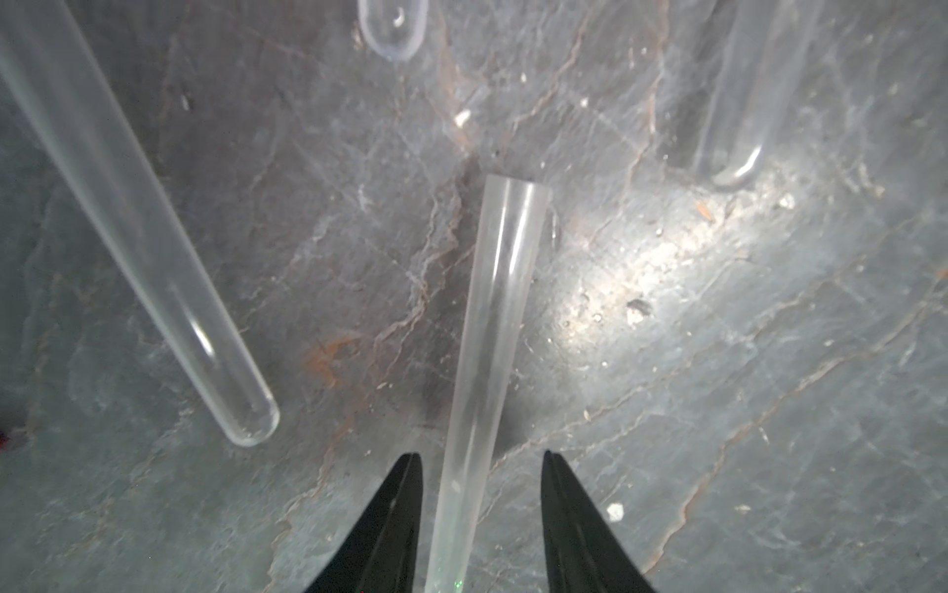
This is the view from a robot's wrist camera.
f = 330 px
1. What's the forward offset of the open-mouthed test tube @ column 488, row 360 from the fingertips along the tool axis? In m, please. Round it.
Approx. 0.02 m.
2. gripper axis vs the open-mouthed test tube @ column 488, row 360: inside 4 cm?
Yes.
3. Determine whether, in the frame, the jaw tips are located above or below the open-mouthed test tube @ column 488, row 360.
Below.
